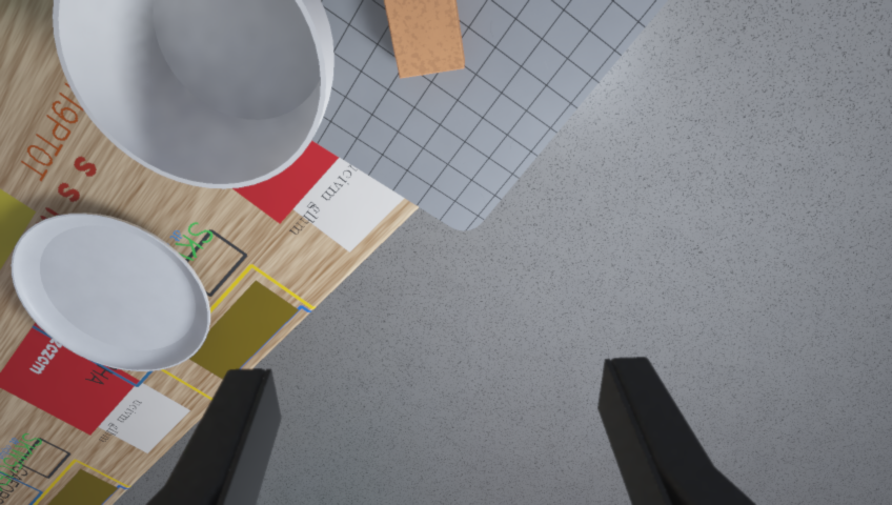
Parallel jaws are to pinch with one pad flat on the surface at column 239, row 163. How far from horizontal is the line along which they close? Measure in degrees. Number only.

7

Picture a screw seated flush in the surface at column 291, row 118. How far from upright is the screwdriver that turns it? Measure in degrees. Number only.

74

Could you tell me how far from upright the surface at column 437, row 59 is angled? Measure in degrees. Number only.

90

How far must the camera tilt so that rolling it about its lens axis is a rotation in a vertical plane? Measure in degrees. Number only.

58

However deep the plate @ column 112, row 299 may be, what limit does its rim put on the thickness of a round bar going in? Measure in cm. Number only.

15.8

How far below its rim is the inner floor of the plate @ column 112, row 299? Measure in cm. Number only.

1.0

